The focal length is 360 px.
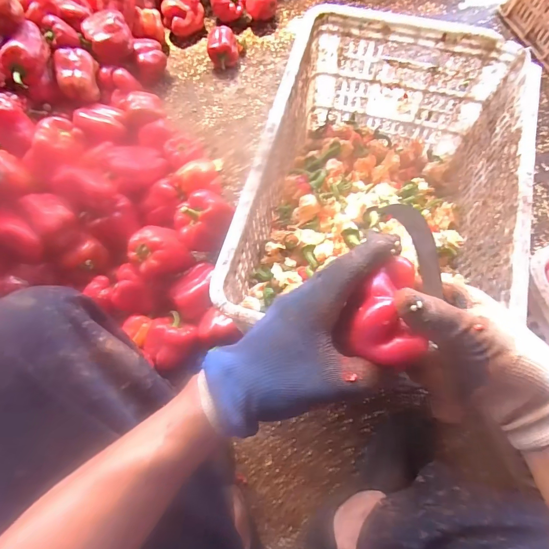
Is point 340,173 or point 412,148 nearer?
point 340,173

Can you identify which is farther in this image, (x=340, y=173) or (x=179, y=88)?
(x=179, y=88)

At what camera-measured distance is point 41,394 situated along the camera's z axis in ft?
0.915

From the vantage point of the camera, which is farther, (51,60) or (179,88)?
(179,88)

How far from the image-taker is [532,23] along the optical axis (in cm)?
83.8

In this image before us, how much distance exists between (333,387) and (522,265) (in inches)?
12.68

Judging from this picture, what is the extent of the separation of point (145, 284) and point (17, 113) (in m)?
0.443

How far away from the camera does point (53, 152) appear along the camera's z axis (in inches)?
27.49

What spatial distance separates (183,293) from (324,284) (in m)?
0.431

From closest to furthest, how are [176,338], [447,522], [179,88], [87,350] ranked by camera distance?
[87,350], [447,522], [176,338], [179,88]

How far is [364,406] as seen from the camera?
0.653 metres

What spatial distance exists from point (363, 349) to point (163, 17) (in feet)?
3.447

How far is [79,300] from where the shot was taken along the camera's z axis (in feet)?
1.004

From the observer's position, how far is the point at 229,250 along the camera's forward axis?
0.434m

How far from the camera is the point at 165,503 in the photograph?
26.6cm

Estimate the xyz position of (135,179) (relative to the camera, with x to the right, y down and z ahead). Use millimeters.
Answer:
(-278, -189, 721)

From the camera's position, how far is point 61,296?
29.4 centimetres

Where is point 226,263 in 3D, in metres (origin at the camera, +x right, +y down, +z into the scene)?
(-0.057, -0.013, 0.429)

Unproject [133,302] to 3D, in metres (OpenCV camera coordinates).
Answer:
(-0.258, 0.051, 0.658)

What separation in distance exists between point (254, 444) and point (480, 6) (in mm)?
1170

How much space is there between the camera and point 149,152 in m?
0.763

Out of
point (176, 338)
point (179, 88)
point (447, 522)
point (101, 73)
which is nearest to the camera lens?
point (447, 522)

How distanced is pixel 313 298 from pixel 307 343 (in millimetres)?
33
